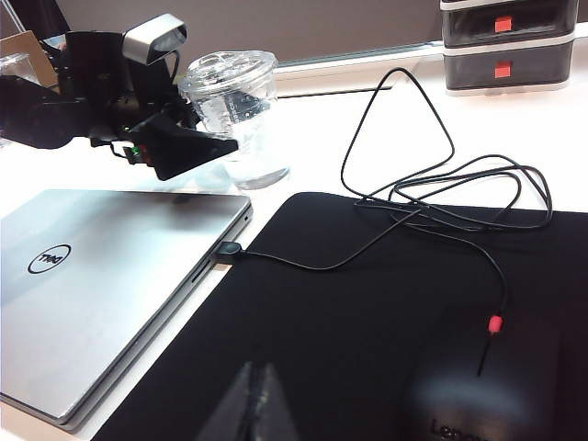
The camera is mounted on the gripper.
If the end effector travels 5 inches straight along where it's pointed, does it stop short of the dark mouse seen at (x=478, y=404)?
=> no
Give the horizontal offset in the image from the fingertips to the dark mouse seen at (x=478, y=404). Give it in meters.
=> right 0.082 meters
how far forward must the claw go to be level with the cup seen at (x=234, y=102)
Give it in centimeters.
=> 31.7 centimeters
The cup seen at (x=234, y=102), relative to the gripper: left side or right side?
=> left
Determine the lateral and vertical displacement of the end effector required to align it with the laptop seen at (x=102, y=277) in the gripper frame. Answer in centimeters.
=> left 15.8 centimeters / down 14.0 centimeters
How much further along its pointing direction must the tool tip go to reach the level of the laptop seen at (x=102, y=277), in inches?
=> 8.0 inches
